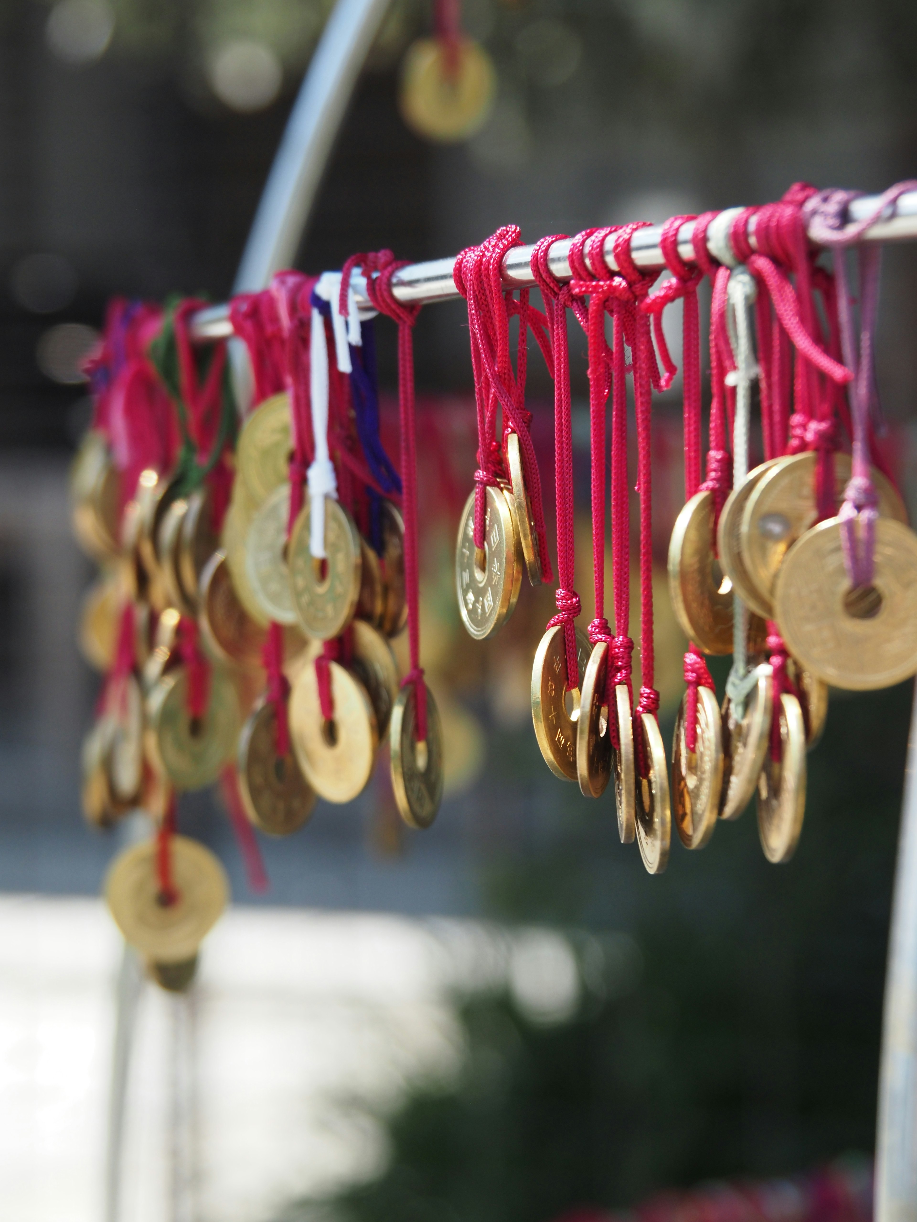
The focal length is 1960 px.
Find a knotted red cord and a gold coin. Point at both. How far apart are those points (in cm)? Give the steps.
Knotted red cord: at (692, 425), depth ≈ 26.9 cm
Gold coin: at (784, 786), depth ≈ 26.7 cm
Offset in the image plane ≈ 5.1 cm
Depth offset = 26.9 - 26.7 = 0.2 cm
Total distance = sqrt(offset in the image plane^2 + depth offset^2) = sqrt(5.1^2 + 0.2^2) = 5.1 cm
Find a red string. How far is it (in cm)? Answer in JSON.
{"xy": [561, 444], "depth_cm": 27.3}
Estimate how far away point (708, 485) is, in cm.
26.5
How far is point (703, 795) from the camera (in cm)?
26.8
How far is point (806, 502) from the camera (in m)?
0.25
